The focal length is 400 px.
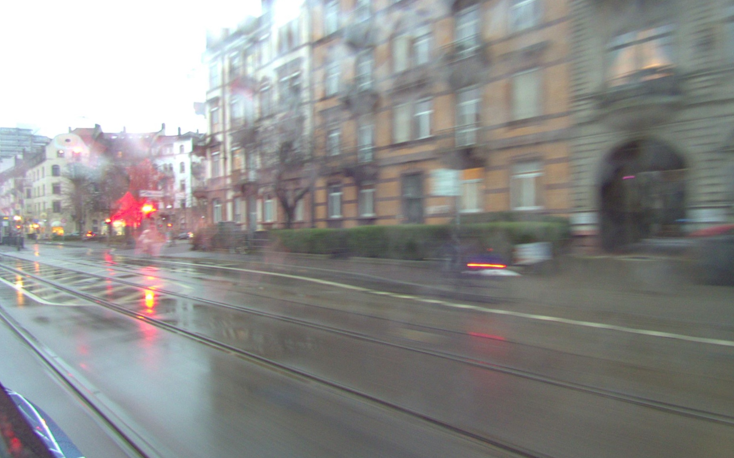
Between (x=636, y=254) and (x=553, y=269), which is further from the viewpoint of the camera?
(x=636, y=254)

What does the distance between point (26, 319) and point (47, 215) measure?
55.0m

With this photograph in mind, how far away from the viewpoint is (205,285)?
9.56 m

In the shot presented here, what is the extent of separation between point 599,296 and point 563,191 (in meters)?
9.05

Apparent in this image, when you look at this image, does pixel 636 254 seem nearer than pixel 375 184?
Yes

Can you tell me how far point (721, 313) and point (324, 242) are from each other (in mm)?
12971

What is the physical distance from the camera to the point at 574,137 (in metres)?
15.1

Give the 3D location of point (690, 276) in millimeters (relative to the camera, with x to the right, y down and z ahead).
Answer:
(7278, 1031, 9109)

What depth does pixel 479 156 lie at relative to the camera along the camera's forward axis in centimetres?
1772

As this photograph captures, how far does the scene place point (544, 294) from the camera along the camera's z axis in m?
7.86

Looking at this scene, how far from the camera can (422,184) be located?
22.1 m

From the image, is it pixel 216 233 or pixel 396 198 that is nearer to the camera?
pixel 396 198

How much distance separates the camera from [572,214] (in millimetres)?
15325

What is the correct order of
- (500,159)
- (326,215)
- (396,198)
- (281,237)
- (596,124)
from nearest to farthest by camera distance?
(596,124)
(500,159)
(281,237)
(396,198)
(326,215)

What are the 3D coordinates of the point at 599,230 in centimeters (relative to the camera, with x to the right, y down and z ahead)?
(865, 4, 1505)

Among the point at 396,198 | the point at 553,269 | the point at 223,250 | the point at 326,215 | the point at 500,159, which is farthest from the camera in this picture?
the point at 326,215

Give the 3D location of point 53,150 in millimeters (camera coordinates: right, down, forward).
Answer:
(-60336, -14681, 75683)

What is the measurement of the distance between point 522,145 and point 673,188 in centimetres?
3072

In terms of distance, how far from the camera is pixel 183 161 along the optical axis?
75.1 meters

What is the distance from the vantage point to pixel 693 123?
12.8 metres

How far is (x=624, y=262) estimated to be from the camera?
37.9ft

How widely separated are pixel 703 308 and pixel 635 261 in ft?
18.1

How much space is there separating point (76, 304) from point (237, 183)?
899 inches
